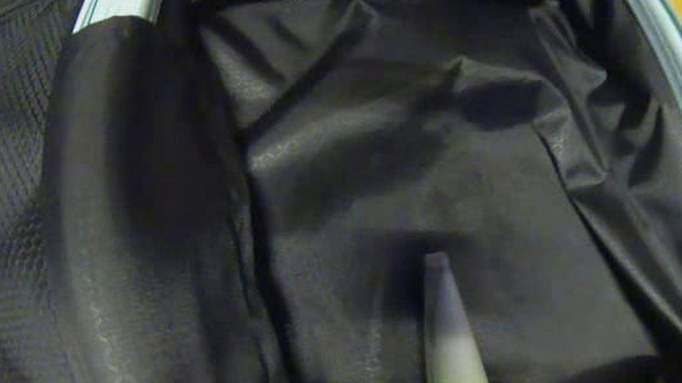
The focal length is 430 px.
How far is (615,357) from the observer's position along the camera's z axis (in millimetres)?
154

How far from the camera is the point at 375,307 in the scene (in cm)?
15.4

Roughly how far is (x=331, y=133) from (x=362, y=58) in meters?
0.04

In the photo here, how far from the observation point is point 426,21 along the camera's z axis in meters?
0.20

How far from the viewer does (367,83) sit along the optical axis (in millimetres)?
179

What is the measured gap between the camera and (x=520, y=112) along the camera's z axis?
0.18 m

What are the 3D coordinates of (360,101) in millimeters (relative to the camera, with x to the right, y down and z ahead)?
(7, -43, 176)

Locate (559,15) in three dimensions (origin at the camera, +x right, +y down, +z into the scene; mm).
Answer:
(117, -124, 204)

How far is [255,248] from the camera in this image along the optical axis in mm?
154

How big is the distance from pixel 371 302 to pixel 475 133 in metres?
0.10

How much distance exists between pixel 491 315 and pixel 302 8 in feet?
0.60

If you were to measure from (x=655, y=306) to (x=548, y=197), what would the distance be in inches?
3.26

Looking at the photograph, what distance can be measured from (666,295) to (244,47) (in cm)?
23.7

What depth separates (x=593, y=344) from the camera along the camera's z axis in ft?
0.52

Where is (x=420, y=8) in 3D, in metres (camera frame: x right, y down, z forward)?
(0.034, -0.109, 0.198)

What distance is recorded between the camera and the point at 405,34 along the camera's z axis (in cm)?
19.0

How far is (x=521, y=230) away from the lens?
172mm

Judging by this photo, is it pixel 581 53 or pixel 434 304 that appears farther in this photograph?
pixel 581 53

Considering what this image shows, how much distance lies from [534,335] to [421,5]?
193mm
